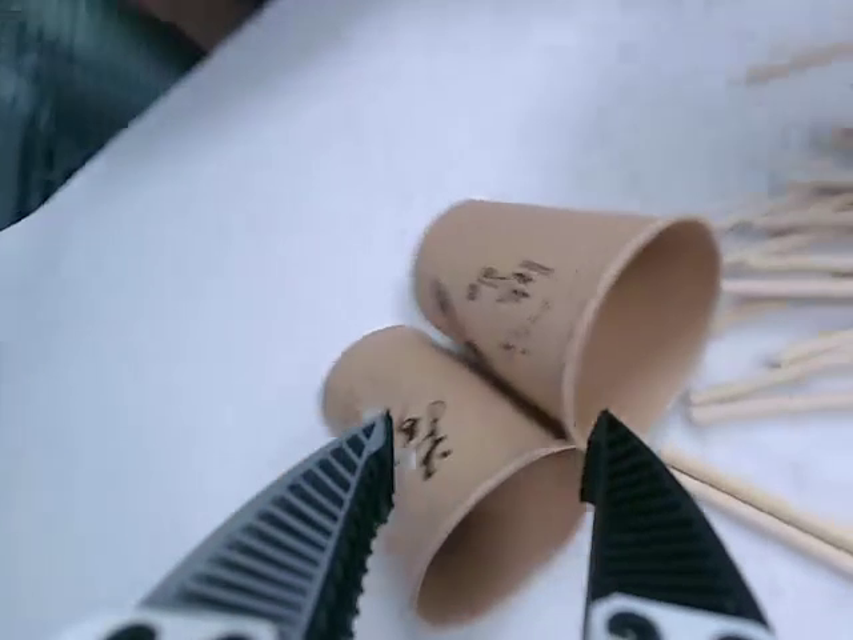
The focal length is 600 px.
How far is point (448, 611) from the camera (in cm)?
18.4
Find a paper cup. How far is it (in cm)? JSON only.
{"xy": [584, 307], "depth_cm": 14.9}
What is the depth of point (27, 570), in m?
0.398
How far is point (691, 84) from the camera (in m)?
0.243
